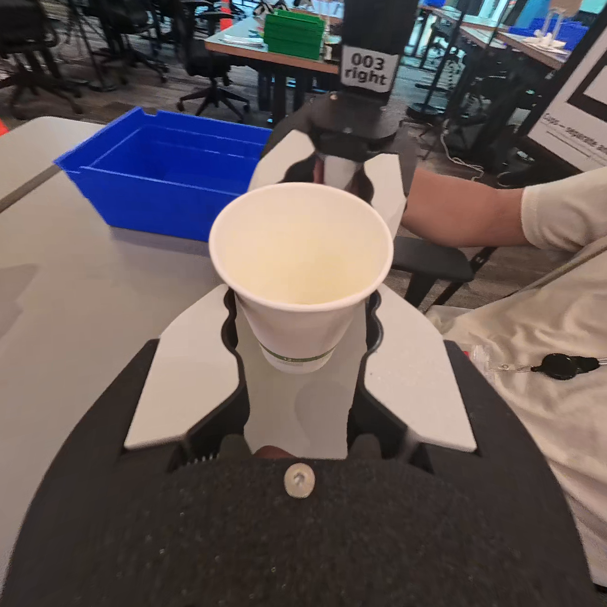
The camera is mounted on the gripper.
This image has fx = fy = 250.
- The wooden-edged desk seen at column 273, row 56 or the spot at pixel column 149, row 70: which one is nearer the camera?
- The wooden-edged desk seen at column 273, row 56.
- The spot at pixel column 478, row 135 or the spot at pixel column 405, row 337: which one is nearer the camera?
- The spot at pixel column 405, row 337.
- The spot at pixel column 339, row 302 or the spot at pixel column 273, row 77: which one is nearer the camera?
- The spot at pixel column 339, row 302.
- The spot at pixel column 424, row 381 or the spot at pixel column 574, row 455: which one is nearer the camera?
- The spot at pixel column 424, row 381.
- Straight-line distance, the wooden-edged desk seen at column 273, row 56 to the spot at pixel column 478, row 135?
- 212.7 cm.
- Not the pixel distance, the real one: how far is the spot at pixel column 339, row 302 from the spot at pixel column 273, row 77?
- 182.6 cm.
